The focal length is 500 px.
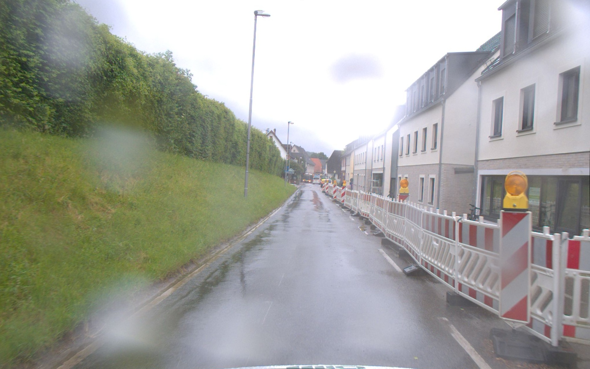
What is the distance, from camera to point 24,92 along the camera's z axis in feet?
33.6

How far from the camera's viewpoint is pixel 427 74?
3124 cm

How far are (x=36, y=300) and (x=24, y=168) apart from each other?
291 centimetres

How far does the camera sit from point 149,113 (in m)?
18.3

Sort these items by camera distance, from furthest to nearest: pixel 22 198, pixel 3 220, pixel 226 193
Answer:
pixel 226 193
pixel 22 198
pixel 3 220

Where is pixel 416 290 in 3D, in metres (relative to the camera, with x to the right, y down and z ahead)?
(1.16, 1.03, 4.93)

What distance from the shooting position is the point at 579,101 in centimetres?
1284

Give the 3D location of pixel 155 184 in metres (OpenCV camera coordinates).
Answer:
(-3.31, 0.07, 11.36)

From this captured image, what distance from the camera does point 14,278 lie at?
4.85 m

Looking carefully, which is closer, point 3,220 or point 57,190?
point 3,220

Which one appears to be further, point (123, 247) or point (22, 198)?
point (123, 247)

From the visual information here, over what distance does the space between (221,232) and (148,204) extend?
228 cm

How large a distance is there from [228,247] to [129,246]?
4411mm

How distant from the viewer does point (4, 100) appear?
9731mm

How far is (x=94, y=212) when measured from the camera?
25.1 ft

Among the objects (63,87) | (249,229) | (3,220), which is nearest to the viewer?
(3,220)

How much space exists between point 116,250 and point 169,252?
53.1 inches

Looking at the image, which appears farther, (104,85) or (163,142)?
(163,142)

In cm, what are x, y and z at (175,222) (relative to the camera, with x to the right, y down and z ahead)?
(-266, 83, 1056)

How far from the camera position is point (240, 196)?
2076 centimetres

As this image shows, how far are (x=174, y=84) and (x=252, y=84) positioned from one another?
10.7ft

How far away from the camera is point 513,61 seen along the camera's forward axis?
16.8 m

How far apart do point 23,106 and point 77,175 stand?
314 centimetres
